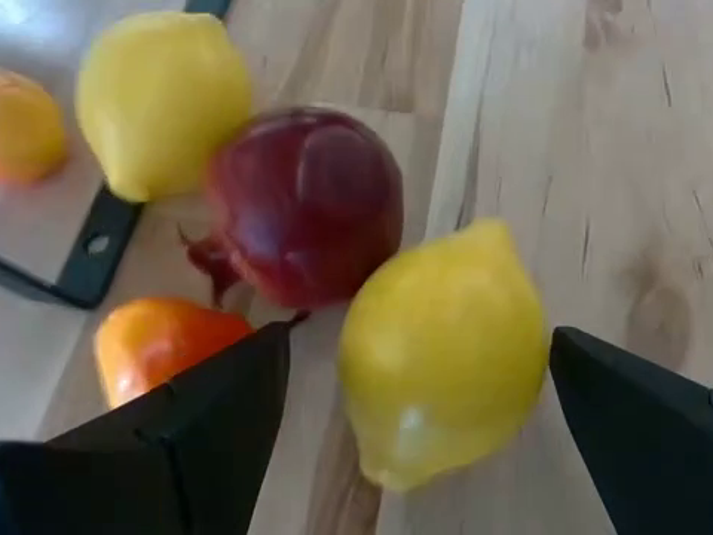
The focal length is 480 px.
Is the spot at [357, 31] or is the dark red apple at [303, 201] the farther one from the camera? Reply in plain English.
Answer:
Ranking the spot at [357, 31] and the dark red apple at [303, 201] by depth, the farther comes out as the spot at [357, 31].
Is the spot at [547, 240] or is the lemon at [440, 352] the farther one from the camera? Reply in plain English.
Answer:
Ranking the spot at [547, 240] and the lemon at [440, 352] by depth, the farther comes out as the spot at [547, 240].
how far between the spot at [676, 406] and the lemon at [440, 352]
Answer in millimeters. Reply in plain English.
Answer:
The straight-line distance between the spot at [676, 406] and the lemon at [440, 352] is 38 mm.
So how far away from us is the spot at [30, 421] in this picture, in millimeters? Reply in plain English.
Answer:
The spot at [30, 421] appears at a camera distance of 125 mm.
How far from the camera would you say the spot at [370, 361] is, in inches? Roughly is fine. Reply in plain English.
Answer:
The camera is separated from the spot at [370, 361] by 4 in.
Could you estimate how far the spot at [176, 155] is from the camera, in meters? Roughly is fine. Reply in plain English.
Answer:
In this image, the depth of the spot at [176, 155] is roughly 0.13 m.
